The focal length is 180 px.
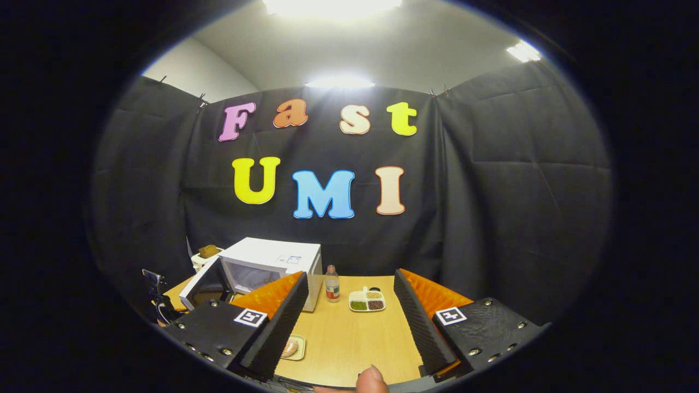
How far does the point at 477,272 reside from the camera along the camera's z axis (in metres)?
0.60

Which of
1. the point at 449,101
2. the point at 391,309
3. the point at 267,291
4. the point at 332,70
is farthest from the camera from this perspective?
the point at 332,70

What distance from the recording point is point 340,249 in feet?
3.14

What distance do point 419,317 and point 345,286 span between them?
784mm

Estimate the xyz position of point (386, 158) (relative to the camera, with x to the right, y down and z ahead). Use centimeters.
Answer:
(21.0, -28.0, 96.6)

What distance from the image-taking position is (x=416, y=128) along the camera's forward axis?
97.7cm

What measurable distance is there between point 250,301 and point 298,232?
35.65 inches

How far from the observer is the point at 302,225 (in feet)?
3.11

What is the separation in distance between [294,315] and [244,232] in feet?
3.39

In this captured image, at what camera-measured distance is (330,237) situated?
3.129 feet

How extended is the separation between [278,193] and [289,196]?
72mm

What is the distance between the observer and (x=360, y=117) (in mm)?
956

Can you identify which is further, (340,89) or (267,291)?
(340,89)

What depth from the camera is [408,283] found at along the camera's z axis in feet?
0.38

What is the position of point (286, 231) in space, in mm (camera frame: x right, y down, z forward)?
(-362, 198, 945)

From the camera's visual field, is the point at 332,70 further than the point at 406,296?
Yes

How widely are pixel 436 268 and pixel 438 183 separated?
573 mm

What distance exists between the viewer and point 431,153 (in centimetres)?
96.8

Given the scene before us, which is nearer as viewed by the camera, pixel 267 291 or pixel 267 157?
pixel 267 291

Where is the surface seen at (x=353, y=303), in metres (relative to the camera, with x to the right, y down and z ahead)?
(0.015, 0.477, 0.600)

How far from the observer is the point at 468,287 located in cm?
61.1

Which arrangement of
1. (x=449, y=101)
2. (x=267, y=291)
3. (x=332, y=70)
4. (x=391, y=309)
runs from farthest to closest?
(x=332, y=70)
(x=449, y=101)
(x=391, y=309)
(x=267, y=291)

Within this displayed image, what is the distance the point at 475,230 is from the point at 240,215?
4.246ft
